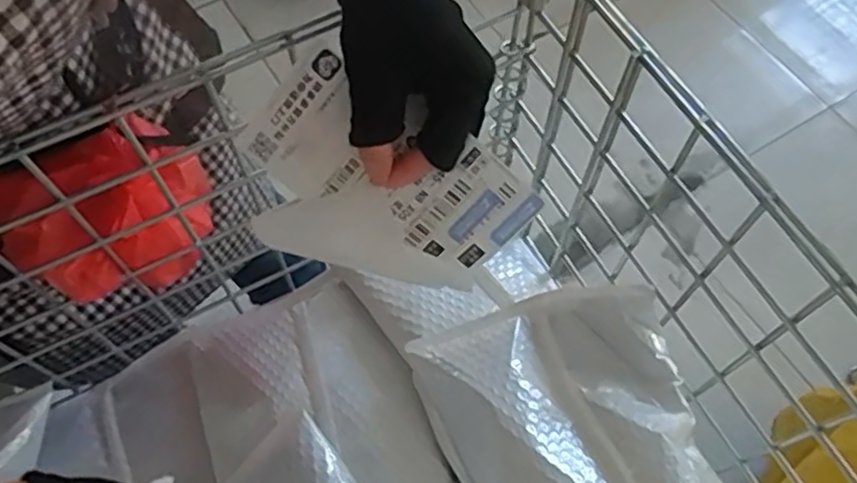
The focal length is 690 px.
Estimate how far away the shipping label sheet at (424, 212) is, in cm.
38.5
